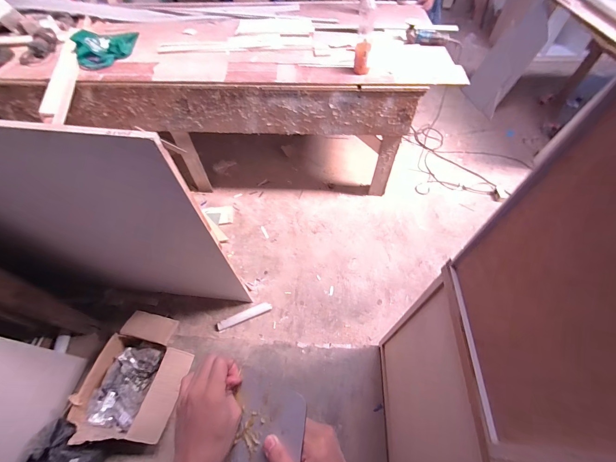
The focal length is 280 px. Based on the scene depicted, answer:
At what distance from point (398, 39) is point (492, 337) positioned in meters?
1.862

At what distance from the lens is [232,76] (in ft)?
4.850

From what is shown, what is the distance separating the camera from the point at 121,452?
1200 mm

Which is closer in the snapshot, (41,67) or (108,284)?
(108,284)

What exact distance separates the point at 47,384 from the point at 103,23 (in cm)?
238.2

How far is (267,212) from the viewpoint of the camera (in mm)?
2053

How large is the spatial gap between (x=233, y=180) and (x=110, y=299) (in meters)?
1.176

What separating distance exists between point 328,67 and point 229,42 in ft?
2.542

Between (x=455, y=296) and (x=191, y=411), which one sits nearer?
(x=191, y=411)

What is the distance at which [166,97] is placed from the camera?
154.9 centimetres

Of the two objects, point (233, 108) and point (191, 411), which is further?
point (233, 108)

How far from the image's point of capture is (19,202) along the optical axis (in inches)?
41.05

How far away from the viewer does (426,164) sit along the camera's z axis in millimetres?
2333

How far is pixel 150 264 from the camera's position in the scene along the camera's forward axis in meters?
1.673

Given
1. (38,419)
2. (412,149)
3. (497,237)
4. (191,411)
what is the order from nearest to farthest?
(191,411), (497,237), (38,419), (412,149)

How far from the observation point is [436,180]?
220.3cm

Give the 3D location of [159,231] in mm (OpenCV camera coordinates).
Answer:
(-899, 4, 1680)

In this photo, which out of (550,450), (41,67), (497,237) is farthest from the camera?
(41,67)

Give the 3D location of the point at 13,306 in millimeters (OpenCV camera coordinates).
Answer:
(-1245, 320, 1175)

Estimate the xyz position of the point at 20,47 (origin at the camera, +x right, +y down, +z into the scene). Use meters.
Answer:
(-1.868, -1.196, 1.808)

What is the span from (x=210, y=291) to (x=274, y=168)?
1.063 meters

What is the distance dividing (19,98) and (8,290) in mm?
1296

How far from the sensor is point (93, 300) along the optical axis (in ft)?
4.837
